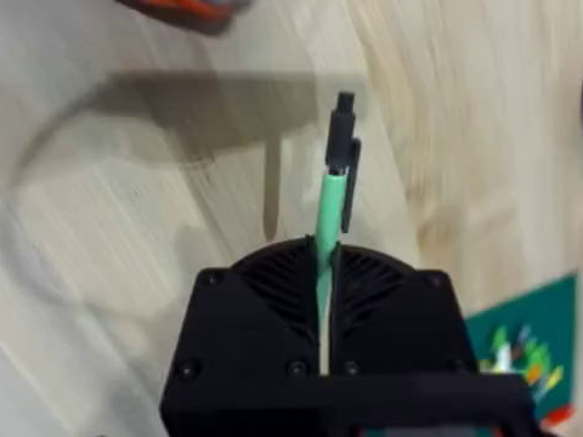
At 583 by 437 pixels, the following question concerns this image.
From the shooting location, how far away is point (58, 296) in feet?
0.95

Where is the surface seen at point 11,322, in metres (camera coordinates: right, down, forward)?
(-0.172, 0.064, 0.286)

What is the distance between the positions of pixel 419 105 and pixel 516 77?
80 mm

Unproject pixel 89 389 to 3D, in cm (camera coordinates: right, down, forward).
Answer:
(-13.8, 11.7, 31.4)

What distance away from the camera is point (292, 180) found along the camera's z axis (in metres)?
0.30

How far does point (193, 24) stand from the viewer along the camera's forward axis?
0.26 m

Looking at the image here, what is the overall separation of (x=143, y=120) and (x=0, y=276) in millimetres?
126

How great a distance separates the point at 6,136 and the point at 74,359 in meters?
0.15

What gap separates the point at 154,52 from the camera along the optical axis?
256mm

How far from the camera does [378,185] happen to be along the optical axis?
317mm

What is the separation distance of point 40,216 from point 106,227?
0.117 feet

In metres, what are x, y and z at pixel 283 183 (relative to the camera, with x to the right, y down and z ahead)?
(-0.005, -0.023, 0.300)

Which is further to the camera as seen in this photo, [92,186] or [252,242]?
[252,242]

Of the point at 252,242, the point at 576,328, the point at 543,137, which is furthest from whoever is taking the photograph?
the point at 576,328

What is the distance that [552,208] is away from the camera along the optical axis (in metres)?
0.36

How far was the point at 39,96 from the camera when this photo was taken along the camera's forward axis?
25.0 centimetres

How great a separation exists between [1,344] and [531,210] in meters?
0.40

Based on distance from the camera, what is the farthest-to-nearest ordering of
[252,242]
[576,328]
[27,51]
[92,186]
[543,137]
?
[576,328] > [543,137] > [252,242] > [92,186] > [27,51]

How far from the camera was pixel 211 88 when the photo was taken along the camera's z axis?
0.27m

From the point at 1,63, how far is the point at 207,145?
0.368ft

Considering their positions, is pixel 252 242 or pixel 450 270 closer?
pixel 252 242

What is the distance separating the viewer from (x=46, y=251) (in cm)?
27.8

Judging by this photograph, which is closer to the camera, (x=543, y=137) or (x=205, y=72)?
(x=205, y=72)
